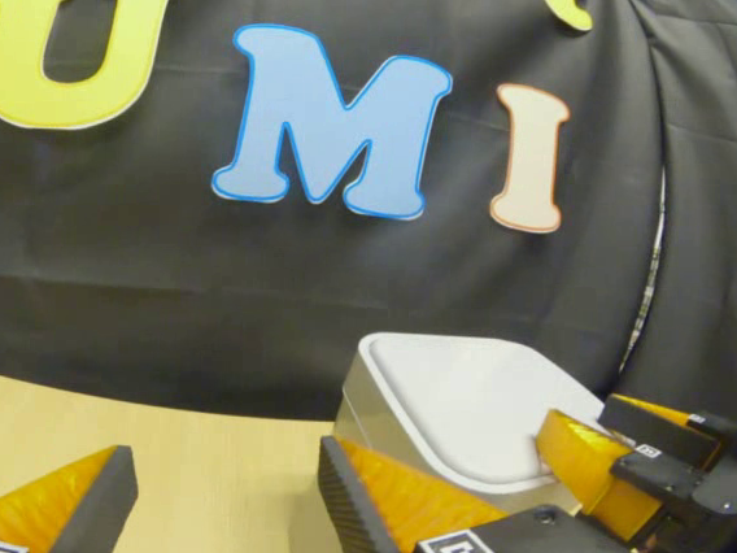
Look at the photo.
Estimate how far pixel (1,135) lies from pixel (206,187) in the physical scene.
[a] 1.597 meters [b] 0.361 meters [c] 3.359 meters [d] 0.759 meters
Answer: b
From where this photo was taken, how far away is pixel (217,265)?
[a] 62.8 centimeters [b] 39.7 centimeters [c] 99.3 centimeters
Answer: a
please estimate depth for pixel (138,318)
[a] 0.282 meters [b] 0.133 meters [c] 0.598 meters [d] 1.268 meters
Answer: c
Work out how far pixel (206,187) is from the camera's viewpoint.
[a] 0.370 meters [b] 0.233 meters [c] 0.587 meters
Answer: c
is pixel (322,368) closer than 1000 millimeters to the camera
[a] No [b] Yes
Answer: b
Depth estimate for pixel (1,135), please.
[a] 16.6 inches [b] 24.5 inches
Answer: a
